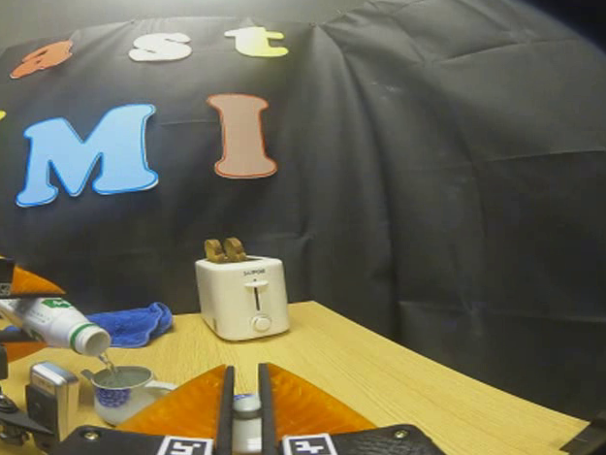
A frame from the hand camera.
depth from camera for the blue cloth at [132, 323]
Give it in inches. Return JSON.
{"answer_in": 18.4}

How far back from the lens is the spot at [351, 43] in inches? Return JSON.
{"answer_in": 31.1}

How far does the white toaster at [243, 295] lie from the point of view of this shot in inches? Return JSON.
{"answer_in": 17.9}

